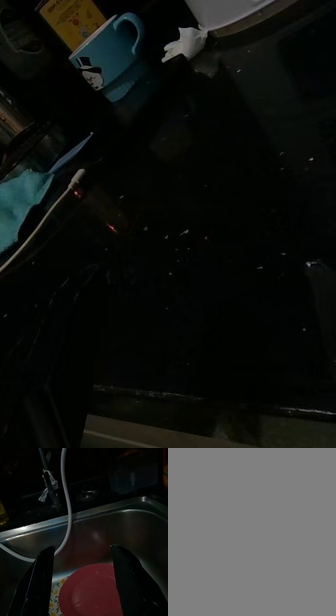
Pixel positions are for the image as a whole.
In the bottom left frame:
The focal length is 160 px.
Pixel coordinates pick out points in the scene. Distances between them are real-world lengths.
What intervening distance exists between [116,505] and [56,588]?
12.56 inches

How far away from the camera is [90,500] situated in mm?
499

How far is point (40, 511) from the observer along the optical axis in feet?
1.694

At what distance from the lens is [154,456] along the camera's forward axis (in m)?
0.463

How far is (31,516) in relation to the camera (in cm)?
50.1

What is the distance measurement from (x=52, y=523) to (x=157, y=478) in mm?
343

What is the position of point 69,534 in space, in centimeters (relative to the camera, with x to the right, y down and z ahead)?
(-4.3, 0.7, 48.2)

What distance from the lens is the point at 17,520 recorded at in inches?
19.63

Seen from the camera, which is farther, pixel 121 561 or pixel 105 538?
pixel 105 538

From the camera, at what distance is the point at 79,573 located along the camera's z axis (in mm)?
534

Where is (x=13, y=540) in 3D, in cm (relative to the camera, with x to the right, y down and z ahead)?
(-21.4, 2.4, 46.8)

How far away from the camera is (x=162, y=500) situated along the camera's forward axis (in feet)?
1.382

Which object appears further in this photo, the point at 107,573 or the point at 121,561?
the point at 107,573

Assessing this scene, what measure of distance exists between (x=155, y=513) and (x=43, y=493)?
302 mm

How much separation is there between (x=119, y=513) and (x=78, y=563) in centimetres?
21.1

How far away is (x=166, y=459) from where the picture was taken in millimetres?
408
